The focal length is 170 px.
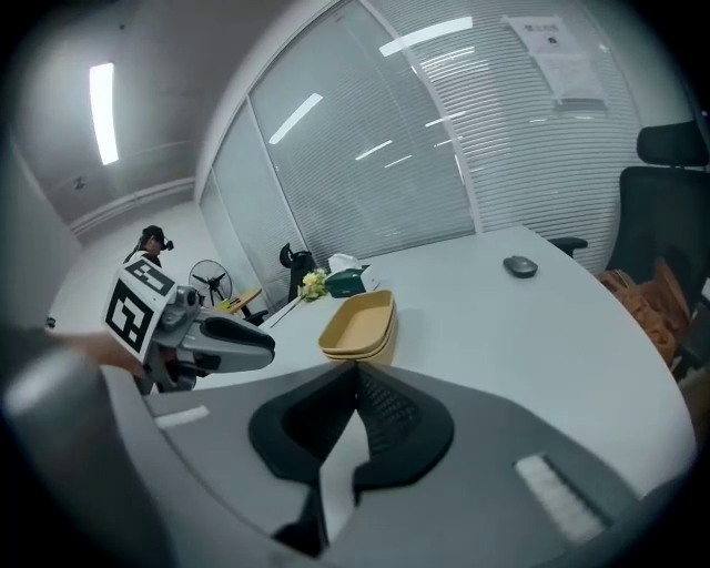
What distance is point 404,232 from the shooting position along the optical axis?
0.82m

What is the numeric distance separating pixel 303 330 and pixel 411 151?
2.745 feet

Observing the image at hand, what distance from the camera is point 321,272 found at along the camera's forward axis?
701 millimetres

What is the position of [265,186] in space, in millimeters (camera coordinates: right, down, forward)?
(-741, -759, 1162)

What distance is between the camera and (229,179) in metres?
1.37

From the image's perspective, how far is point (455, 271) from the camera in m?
0.43

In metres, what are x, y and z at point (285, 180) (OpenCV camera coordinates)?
(-0.506, -0.711, 1.037)

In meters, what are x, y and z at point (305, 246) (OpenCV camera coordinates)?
(-0.389, -0.254, 1.230)

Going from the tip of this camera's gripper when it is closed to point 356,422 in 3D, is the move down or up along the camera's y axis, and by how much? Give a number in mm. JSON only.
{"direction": "down", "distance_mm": 128}

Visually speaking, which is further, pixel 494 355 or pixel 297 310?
pixel 297 310

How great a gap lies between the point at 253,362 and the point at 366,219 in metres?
0.86

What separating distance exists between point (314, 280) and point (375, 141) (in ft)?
2.35

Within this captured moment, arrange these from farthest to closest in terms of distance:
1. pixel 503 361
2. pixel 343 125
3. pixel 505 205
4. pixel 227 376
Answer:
pixel 343 125
pixel 505 205
pixel 227 376
pixel 503 361

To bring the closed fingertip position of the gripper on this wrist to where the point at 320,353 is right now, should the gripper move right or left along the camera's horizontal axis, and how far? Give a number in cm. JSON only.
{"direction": "left", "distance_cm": 7.1}

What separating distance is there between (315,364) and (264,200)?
1.44m

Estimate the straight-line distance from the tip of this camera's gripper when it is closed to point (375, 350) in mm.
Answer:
144

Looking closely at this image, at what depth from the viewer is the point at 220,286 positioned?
7.278 feet

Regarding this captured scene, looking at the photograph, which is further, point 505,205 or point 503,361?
point 505,205

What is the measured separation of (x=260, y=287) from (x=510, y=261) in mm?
2342

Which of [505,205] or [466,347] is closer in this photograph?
[466,347]

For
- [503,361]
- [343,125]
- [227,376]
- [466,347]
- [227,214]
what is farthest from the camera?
[227,214]

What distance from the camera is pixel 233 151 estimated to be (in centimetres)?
116.2

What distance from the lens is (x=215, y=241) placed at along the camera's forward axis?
2.23 m

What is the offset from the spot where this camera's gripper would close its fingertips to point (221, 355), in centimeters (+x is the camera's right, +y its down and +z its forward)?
(-12.8, 2.2, 2.5)

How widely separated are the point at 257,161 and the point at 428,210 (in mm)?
1362

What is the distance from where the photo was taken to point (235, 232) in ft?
5.66

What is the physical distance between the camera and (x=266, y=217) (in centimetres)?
131.9
